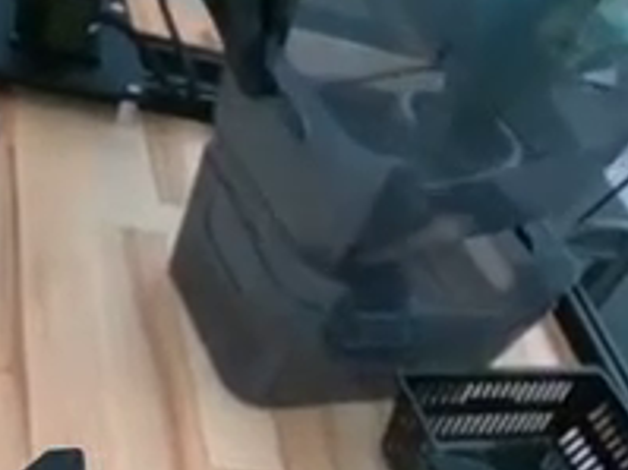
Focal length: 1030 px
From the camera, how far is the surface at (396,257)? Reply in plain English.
The camera is separated from the surface at (396,257) by 50.2 centimetres.

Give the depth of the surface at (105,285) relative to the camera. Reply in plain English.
The surface at (105,285) is at a depth of 58.2 centimetres.

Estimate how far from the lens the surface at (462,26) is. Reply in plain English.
The distance from the camera to the surface at (462,26) is 49.0 centimetres.

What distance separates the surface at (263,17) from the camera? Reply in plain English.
The camera is separated from the surface at (263,17) by 46.6 centimetres.

